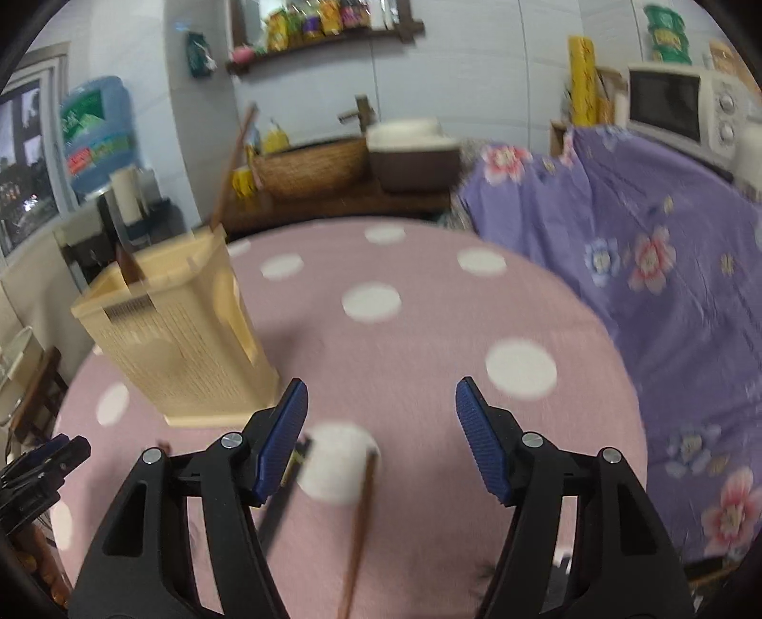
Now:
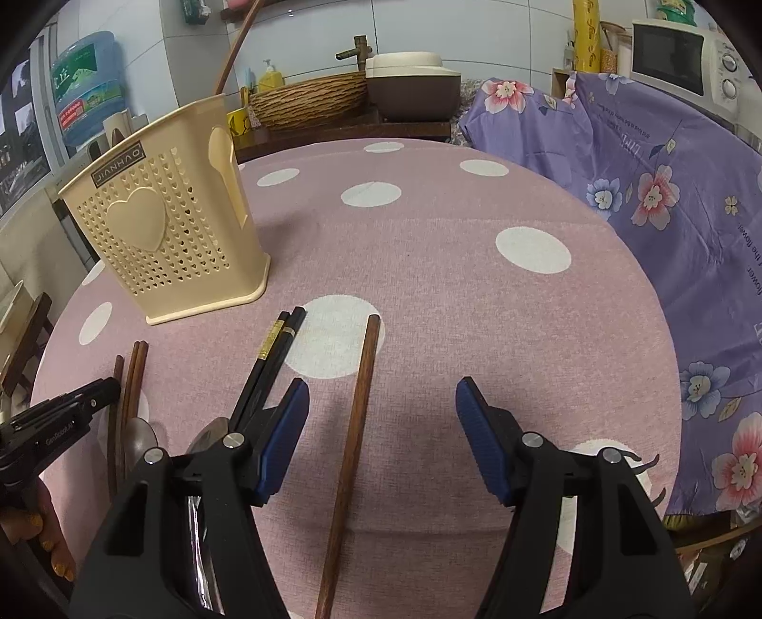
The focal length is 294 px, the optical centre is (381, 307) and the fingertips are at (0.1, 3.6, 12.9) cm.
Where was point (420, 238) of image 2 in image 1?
[416, 361]
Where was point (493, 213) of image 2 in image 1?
[487, 324]
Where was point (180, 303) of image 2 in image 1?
[197, 414]
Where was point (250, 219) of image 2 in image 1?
[257, 342]
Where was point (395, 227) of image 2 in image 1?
[393, 347]
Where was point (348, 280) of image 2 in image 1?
[350, 407]
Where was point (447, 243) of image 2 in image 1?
[441, 366]
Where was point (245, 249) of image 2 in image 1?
[254, 377]
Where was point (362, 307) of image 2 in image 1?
[362, 438]
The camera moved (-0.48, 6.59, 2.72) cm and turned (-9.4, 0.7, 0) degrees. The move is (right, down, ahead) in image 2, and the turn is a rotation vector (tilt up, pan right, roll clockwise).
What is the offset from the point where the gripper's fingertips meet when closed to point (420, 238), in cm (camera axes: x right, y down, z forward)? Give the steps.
Same point in image 1: (416, 361)
Lens distortion: small
Without the rotation = (416, 361) rotated by (9.4, -0.7, 0) degrees = (412, 312)
Parallax in y = 312 - 238 = 74 px
Pixels from centre = 312 - 307 = 5 px
Depth = (focal length * move down - pixels from centre * move ahead) / parallax = (294 * 6.59 - 5 * 2.72) / 74 = (1937.46 - 13.6) / 74 = 1923.86 / 74 = 26.0 cm
Right of the camera ~ 3.5 cm
Down from the camera ~ -6.3 cm
Offset = (right, down, depth) - fingertips = (3.5, -6.3, 26.0) - (0.1, 3.6, 12.9) = (3.4, -9.9, 13.1) cm
Between the fingers? no
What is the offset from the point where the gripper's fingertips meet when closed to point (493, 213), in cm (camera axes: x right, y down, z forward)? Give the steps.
Same point in image 1: (487, 324)
Lens distortion: too large to triangulate
Estimated depth ~ 27.4 cm
Right of the camera ~ 11.4 cm
Down from the camera ~ -9.6 cm
Offset = (right, down, depth) - fingertips = (11.4, -9.6, 27.4) - (0.1, 3.6, 12.9) = (11.3, -13.2, 14.5) cm
Between the fingers? no
